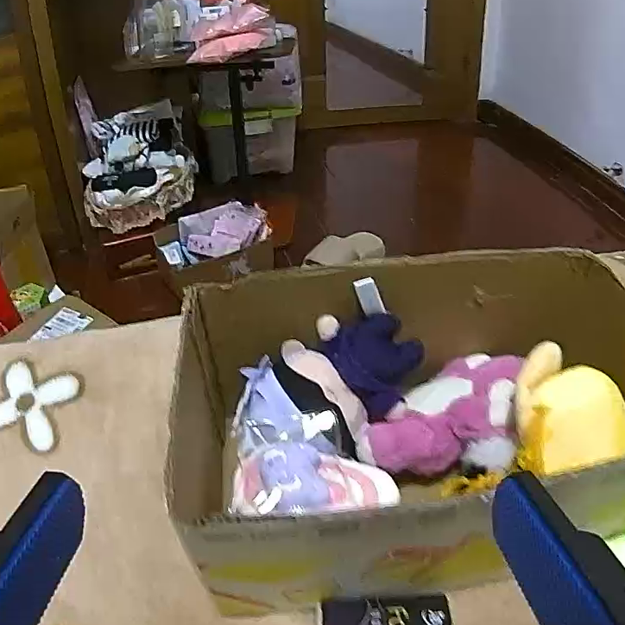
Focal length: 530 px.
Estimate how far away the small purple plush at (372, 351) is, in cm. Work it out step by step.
True size ≈ 3.9 cm
Edges: (341, 376), (395, 335)
Size in the image = √((395 − 341)² + (376 − 335)²) = 68 px
Depth = focal length × true size ÷ size in the image = 530 × 3.9 ÷ 68 = 30.4 cm
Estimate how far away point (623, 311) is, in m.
0.262
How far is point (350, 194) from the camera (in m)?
1.557
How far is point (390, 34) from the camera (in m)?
1.775
